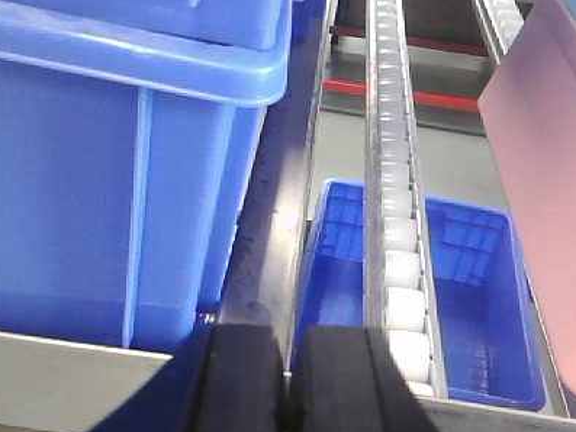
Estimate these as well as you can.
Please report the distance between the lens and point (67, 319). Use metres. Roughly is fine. 0.34 metres
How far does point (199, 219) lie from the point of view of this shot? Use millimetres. 311 millimetres
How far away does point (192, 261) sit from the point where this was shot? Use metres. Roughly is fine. 0.32 metres
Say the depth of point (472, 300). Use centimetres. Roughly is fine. 137 centimetres
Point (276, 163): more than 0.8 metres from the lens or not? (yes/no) no
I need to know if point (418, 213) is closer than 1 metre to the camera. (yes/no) yes
